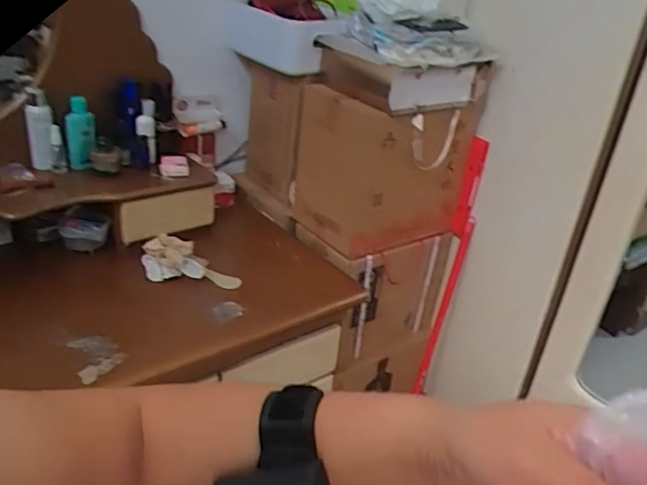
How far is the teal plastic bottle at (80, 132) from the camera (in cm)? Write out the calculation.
Edge pixels: (78, 95), (82, 170)
Real size ≈ 15.4 cm
Apparent size = sqrt((82 - 78)^2 + (170 - 95)^2) = 75 px
Focal length ≈ 590 px
Depth = focal length * real size / apparent size = 590 * 15.4 / 75 = 121.1 cm
